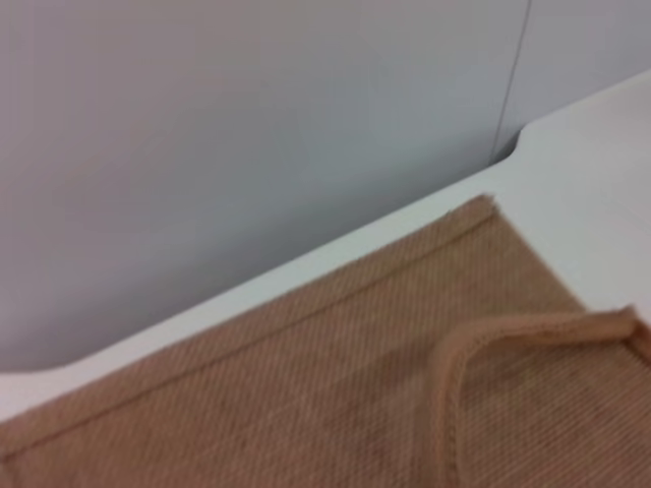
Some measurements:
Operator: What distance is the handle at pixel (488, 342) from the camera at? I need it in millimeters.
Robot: The handle at pixel (488, 342) sits about 265 mm away.
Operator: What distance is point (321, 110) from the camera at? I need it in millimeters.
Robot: 328 mm from the camera.
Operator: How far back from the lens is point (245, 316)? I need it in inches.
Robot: 10.3 in from the camera.
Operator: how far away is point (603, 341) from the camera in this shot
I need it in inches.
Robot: Its depth is about 10.7 in.
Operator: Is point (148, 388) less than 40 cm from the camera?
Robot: yes
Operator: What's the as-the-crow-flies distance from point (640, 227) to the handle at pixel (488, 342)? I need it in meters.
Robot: It's about 0.154 m.
